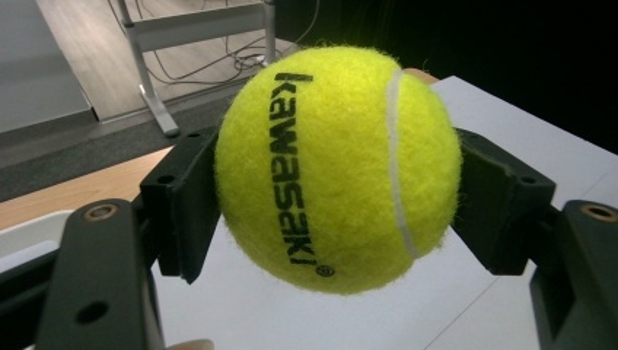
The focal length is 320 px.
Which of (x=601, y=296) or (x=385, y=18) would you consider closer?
(x=601, y=296)

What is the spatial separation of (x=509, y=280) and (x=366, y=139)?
0.33 metres

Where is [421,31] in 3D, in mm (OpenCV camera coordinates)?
(515, -657, 1435)

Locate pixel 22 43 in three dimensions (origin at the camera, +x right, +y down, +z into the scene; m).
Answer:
(-1.173, -0.542, 1.290)

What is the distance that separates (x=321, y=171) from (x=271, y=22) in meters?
2.05

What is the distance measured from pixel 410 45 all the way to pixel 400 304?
4.860ft

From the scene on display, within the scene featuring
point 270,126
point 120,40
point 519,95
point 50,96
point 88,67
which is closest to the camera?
point 270,126

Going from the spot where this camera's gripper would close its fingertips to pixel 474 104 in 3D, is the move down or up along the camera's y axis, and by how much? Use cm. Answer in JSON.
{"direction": "up", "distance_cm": 12.4}

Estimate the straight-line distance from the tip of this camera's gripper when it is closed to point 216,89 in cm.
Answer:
197.6

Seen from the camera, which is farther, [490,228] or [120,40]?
[120,40]

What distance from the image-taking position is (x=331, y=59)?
0.262 feet

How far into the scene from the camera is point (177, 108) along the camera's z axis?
1.74m

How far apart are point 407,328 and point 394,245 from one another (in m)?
0.24

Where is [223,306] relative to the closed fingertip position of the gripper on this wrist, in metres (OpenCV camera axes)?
(-0.081, 0.122, 0.174)

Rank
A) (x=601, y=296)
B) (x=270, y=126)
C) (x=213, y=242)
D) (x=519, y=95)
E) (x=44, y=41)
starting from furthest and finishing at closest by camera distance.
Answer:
(x=44, y=41) > (x=519, y=95) > (x=213, y=242) > (x=270, y=126) > (x=601, y=296)

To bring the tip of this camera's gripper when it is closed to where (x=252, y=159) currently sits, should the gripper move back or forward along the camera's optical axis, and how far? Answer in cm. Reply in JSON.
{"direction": "back", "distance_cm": 3.1}

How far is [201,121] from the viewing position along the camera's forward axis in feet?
5.47

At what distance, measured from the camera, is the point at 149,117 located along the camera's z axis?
1662 millimetres

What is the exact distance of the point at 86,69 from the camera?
201.5 cm

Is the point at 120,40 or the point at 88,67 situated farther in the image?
the point at 120,40

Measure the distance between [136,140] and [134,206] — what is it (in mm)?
1648

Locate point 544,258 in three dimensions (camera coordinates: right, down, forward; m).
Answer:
(0.057, 0.020, 0.076)

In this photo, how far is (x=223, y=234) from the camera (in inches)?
13.38

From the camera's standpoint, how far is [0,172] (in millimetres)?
1312

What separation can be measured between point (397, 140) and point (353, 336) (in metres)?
0.24

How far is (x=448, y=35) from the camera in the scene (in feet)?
4.38

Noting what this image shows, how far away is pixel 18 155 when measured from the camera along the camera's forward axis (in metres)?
1.39
